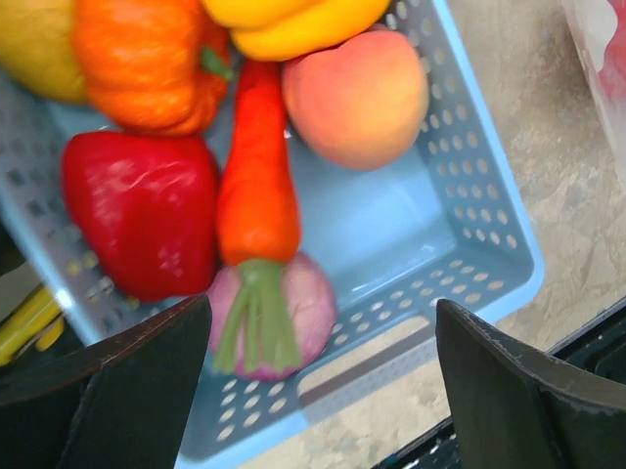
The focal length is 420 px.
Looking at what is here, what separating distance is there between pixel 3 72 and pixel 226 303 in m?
0.16

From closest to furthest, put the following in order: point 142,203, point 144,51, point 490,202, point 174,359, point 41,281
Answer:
point 174,359, point 144,51, point 142,203, point 490,202, point 41,281

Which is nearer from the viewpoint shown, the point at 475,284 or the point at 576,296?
the point at 475,284

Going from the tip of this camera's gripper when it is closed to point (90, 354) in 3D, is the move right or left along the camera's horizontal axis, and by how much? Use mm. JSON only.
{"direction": "left", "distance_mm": 52}

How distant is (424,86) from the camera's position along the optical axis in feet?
0.66

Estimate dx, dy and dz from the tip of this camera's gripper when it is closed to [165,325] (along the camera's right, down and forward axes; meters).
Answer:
(-0.042, -0.001, -0.034)

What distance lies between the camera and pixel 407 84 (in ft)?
0.63

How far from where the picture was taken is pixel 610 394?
66 mm

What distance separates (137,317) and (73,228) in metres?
0.06

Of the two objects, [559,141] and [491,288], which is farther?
[559,141]

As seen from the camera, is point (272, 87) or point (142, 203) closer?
point (142, 203)

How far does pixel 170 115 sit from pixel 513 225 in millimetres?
177

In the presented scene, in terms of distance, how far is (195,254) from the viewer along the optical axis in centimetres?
21.7

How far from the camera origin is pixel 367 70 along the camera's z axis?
19.0 centimetres

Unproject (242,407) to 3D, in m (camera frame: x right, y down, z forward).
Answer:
(-0.038, 0.094, 0.231)

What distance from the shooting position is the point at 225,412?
233 millimetres

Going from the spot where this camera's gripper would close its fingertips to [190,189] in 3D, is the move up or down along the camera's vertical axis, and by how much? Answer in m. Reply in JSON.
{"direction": "up", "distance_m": 0.047}

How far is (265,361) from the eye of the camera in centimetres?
20.8

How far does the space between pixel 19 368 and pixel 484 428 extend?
0.870 feet

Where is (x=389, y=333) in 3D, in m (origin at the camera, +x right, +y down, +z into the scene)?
(0.043, 0.055, 0.230)

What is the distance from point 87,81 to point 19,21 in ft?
0.14

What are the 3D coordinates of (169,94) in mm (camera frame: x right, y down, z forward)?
(-63, -62, 191)

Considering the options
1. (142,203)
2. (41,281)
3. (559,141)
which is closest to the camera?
(142,203)

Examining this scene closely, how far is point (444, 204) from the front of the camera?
0.916ft

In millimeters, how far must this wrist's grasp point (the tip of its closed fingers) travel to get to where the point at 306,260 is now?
89

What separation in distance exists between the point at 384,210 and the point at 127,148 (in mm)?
158

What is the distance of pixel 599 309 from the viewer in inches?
12.34
